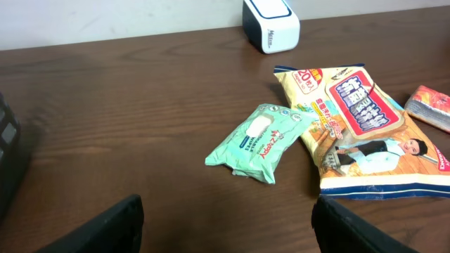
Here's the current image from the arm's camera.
the teal packet at (250, 150) L/R of the gripper = Right.
gripper tip distance to the yellow snack bag at (380, 161) = 0.180m.
the teal packet at (250, 150) ahead of fingertips along the gripper's axis = 0.136m.
